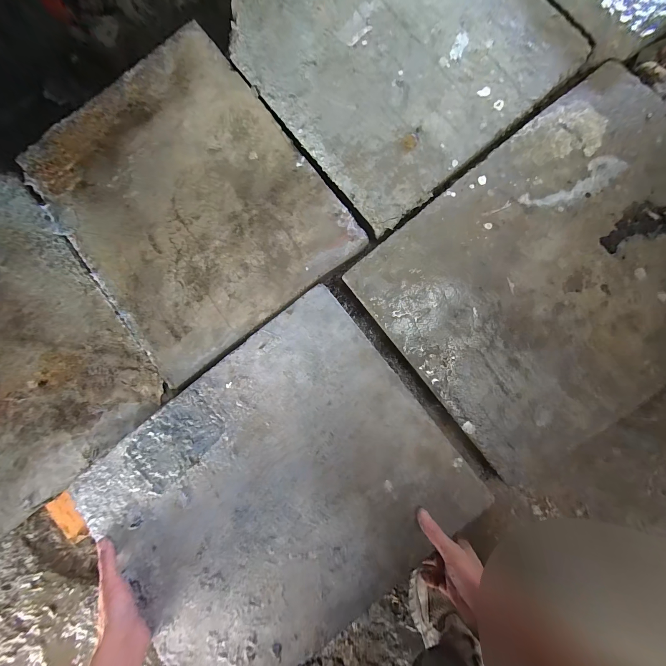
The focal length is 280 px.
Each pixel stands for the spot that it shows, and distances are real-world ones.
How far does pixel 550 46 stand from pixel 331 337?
0.528 meters

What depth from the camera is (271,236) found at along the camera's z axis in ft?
1.464

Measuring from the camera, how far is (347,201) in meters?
0.443

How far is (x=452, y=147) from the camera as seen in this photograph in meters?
0.426

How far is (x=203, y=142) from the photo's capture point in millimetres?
461

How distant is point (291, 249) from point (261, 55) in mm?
312

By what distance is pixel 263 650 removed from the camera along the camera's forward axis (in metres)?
0.376

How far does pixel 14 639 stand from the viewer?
1.589ft

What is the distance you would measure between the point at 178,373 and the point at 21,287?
0.302 metres

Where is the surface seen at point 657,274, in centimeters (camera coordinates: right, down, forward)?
(43.5, -7.9, 38.1)

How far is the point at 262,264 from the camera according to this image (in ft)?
1.460

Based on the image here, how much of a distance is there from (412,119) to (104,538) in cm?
75.9

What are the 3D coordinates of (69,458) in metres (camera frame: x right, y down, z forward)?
(-0.414, 0.197, 0.446)

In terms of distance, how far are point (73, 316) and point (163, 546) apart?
383 mm

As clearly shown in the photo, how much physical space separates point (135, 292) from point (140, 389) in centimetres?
15.6

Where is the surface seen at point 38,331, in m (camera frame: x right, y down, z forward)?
(-0.481, -0.003, 0.464)

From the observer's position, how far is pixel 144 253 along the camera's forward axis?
1.492 feet

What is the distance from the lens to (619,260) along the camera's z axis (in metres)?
0.390

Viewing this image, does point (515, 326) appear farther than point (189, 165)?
No

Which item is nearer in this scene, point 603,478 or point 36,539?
point 603,478

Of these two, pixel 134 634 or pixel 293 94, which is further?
pixel 293 94

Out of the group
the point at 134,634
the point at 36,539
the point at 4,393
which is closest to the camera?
the point at 134,634

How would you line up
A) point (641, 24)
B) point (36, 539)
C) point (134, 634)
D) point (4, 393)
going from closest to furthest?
point (134, 634) < point (641, 24) < point (4, 393) < point (36, 539)
